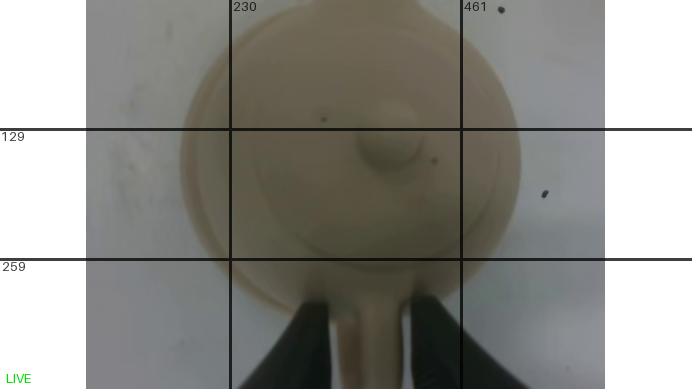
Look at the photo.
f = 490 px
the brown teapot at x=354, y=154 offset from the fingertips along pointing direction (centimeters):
5.6
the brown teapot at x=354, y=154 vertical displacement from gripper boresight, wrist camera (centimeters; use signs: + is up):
+2.3
